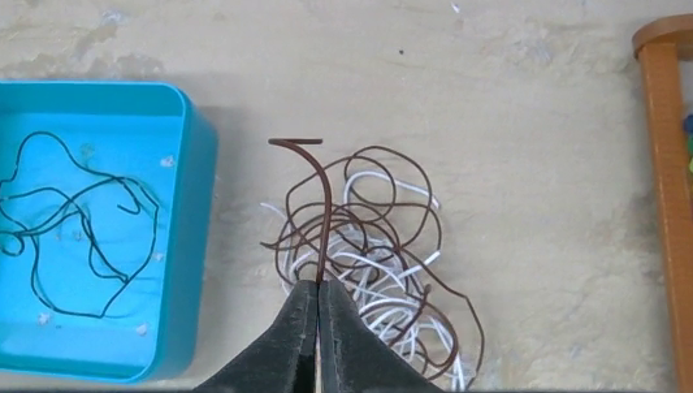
What's the camera depth reading for the blue tray at (55, 90)? Give it in meters. Round it. Tell me briefly. -> 0.37 m.
What's the camera depth reading for the spot at pixel (48, 37)? Give it in meters. Round it. Tell me briefly. -> 0.44 m.
What's the camera depth reading for the spot at pixel (358, 83)? Give it in meters. Round it. Tell me briefly. -> 0.41 m.
What's the camera depth reading for the spot at pixel (527, 56)? Give it in meters. Round it. Tell me briefly. -> 0.40 m.
What's the camera depth reading for the spot at pixel (105, 67)? Give it in meters. Round it. Tell me briefly. -> 0.43 m.
What's the camera depth reading for the spot at pixel (116, 346)? Give it in meters. Round it. Tell me briefly. -> 0.37 m.
Given the spot at pixel (295, 306) and the spot at pixel (519, 43), return the one closer to the camera. Tell me briefly. -> The spot at pixel (295, 306) sits closer.
Quick check: how far is the blue tray at (55, 90) from the spot at pixel (116, 346)? Give it in meters. Round it. Tell me briefly. -> 0.18 m or so.
